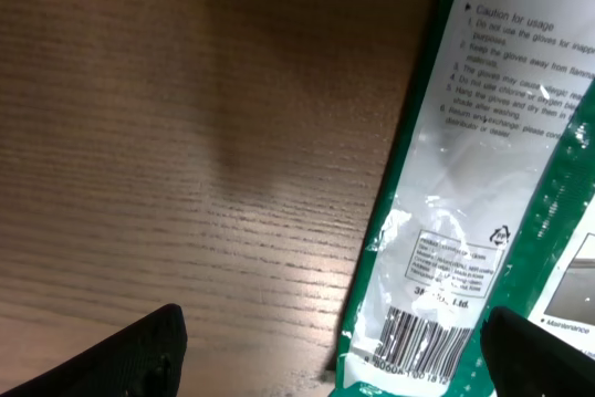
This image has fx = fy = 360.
Turning the image 90 degrees counterclockwise, in which half would the barcode land, top or bottom?
Answer: top
Suppose the image is mirrored so that its top and bottom trade places. Is the barcode then on the right or left side?
Answer: right
To slide the green pack away from the centre of the photo, which side of it should I push, left or right?
Answer: left
